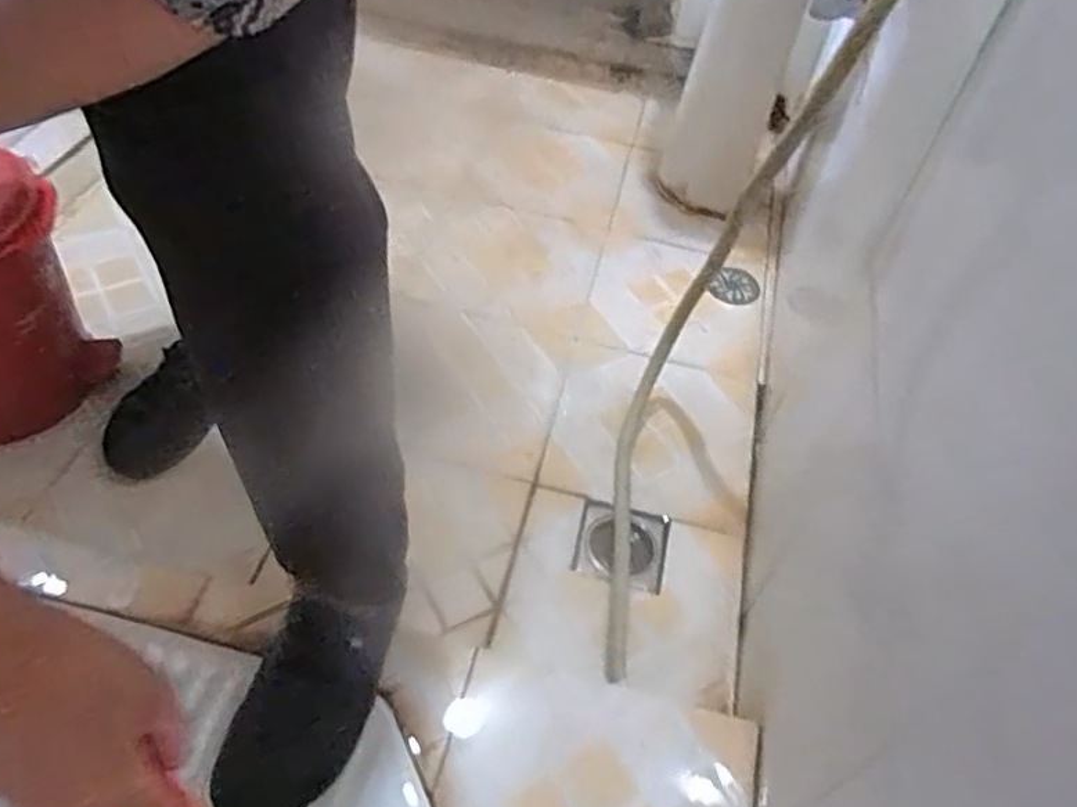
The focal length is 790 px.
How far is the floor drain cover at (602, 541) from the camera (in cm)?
90.2
